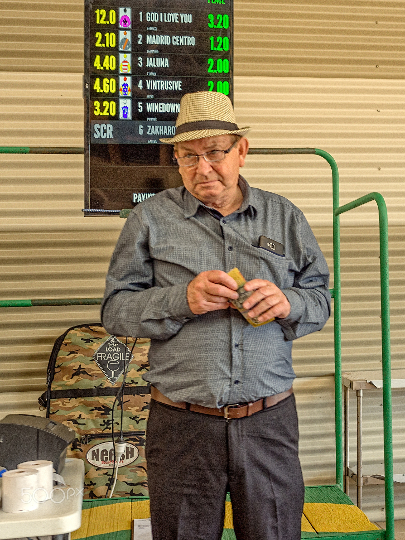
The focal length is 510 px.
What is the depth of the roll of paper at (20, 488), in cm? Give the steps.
Edge pixels: (20, 469), (20, 512)
Physical size ≈ 10.2 cm
Size in pixels = 512 - 469 = 43 px
Depth = focal length × physical size / size in pixels = 510 × 10.2 / 43 = 121.0 cm
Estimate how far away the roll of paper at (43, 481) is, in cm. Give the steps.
Edge pixels: (39, 460), (39, 502)
Physical size ≈ 10.3 cm
Size in pixels = 502 - 460 = 42 px
Depth = focal length × physical size / size in pixels = 510 × 10.3 / 42 = 125.1 cm
